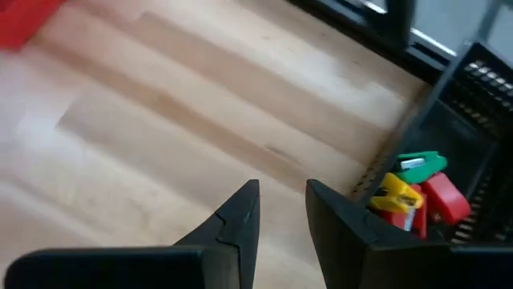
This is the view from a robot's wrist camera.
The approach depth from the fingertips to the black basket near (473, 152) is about 11.4 centimetres.
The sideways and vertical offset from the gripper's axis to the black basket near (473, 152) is 17.7 centimetres right and 3.0 centimetres down.
